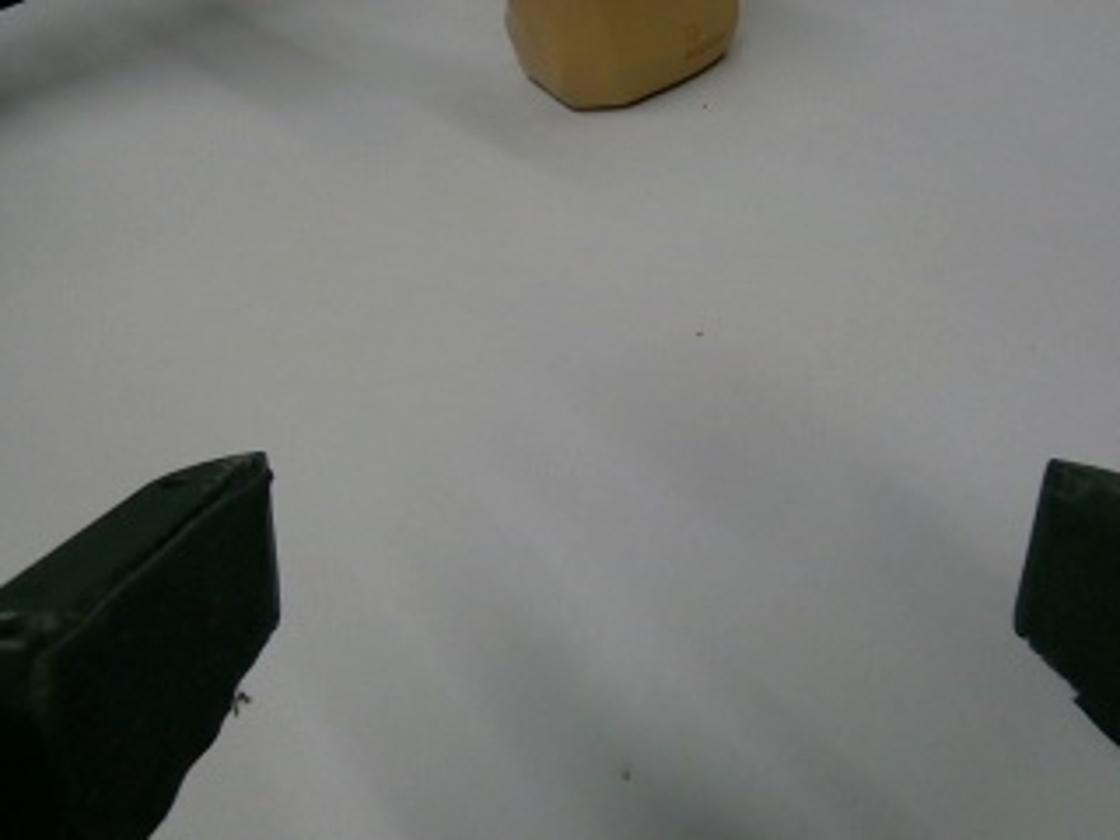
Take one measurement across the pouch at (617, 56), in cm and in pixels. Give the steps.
True size ≈ 7.4 cm
Edges: (519, 56), (722, 56)
Apparent size = 722 - 519 = 203 px
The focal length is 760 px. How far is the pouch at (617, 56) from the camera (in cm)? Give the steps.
Distance from the camera = focal length × true size / apparent size = 760 × 7.4 / 203 = 27.7 cm
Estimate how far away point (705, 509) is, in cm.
16.5
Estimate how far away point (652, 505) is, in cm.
16.7
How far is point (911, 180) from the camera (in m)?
0.220
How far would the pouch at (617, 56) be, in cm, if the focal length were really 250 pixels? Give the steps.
Distance from the camera = focal length × true size / apparent size = 250 × 7.4 / 203 = 9.1 cm
